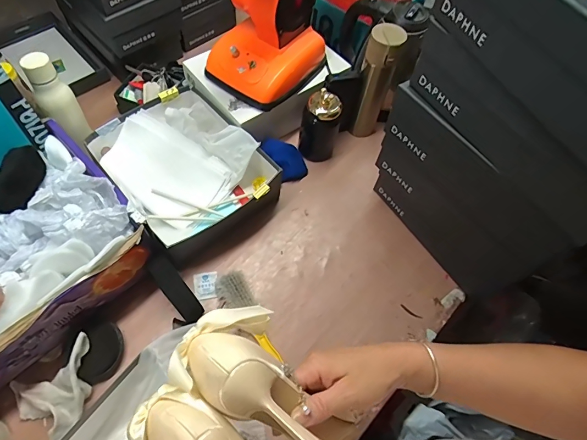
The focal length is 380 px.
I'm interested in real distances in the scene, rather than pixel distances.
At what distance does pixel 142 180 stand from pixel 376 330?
51.9 cm

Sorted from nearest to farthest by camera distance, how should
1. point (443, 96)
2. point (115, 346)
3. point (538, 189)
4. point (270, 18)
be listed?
point (538, 189) < point (443, 96) < point (115, 346) < point (270, 18)

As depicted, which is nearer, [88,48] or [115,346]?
[115,346]

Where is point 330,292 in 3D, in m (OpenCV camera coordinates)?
(0.064, 0.131, 0.697)

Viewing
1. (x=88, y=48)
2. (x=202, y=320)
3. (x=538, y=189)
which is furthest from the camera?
(x=88, y=48)

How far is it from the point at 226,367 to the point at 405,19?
0.710m

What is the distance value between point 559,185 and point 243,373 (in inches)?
14.76

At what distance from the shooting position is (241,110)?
2.451 ft

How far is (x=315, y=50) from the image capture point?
0.791 metres

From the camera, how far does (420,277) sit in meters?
0.720

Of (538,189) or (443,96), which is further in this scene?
(443,96)

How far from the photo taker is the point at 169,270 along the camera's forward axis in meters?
0.621

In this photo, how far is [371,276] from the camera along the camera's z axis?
2.349 ft

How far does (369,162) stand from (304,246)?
24.3 cm

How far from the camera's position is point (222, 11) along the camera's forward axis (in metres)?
0.968

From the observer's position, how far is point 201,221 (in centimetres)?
72.8

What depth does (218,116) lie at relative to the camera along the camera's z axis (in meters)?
0.775

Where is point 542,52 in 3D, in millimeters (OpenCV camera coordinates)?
(218, -148, 353)

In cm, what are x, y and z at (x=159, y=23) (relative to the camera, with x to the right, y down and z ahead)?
(-30.9, -44.9, 85.4)

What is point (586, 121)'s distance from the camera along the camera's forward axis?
35.0cm

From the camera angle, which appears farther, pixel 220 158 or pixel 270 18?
pixel 220 158

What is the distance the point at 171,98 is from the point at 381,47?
0.424 m

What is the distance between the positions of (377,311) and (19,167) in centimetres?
63.8
